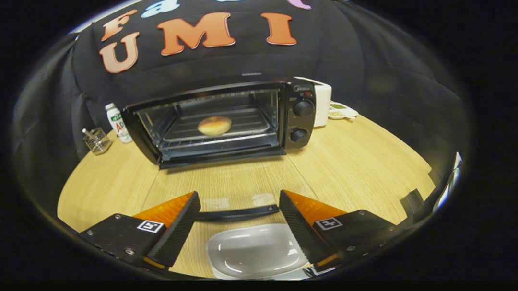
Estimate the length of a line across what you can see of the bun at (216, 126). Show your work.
Real size ≈ 7.1 cm
Edge pixels: (197, 126), (230, 126)
Size in the image = 230 - 197 = 33 px
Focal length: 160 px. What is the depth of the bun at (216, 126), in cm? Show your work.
Distance = focal length · real size / size in the image = 160 · 7.1 / 33 = 34.4 cm
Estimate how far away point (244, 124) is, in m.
0.37
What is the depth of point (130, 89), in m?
0.72
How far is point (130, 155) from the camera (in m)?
0.44
